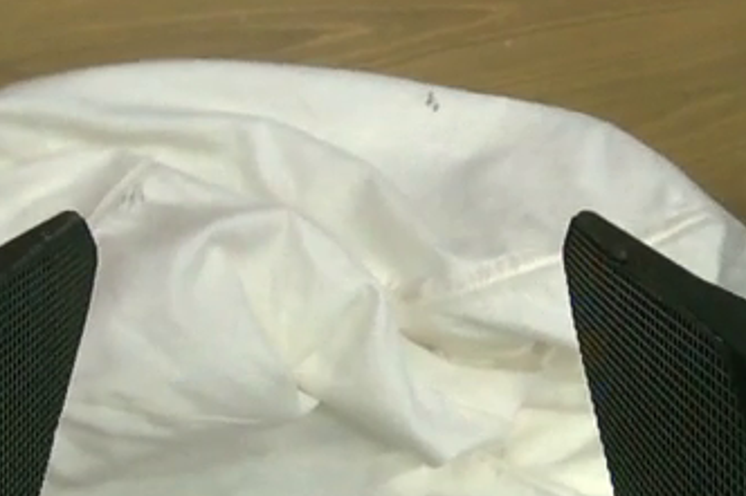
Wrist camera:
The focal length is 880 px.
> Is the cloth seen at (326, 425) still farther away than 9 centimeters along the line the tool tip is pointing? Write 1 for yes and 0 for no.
0
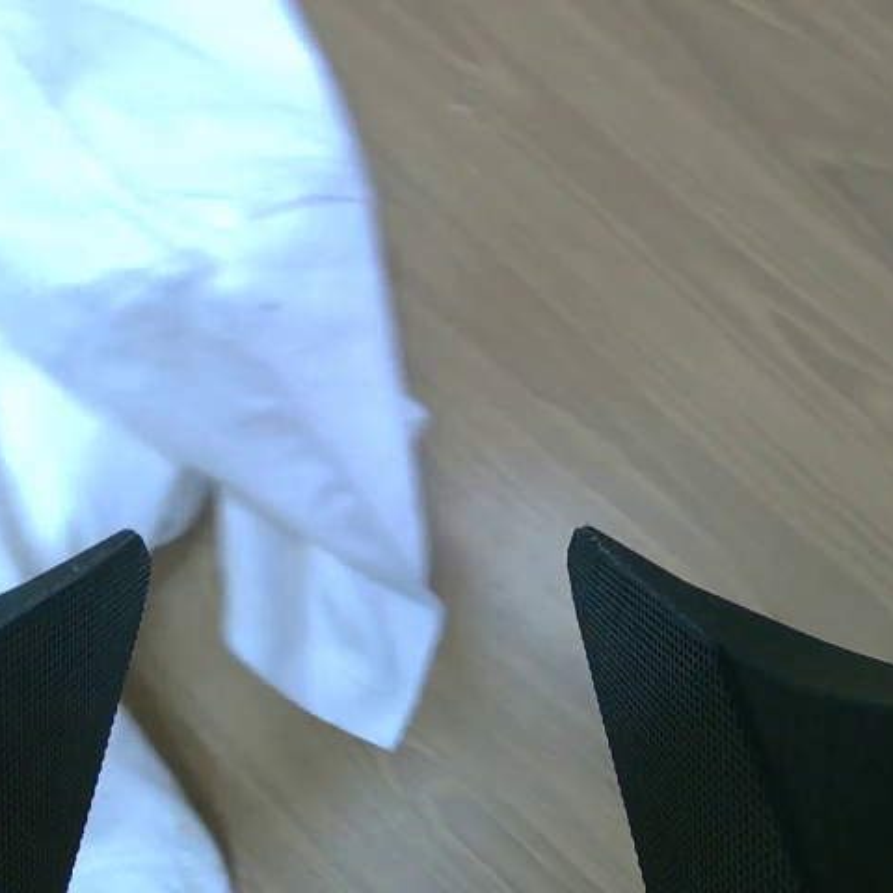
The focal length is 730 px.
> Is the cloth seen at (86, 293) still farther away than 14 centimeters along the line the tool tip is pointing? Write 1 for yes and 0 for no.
0
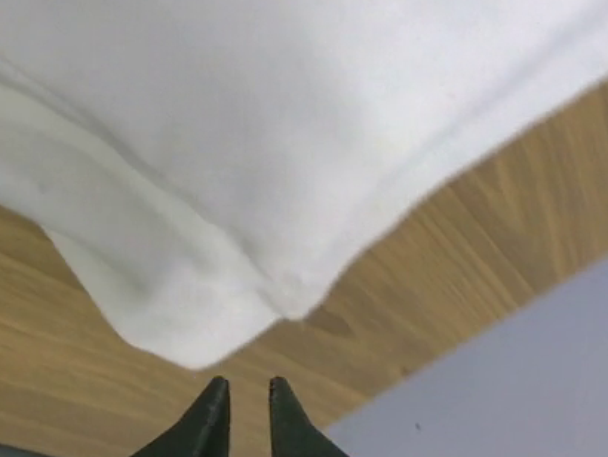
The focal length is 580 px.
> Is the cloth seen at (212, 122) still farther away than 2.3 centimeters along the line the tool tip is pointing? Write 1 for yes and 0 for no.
1
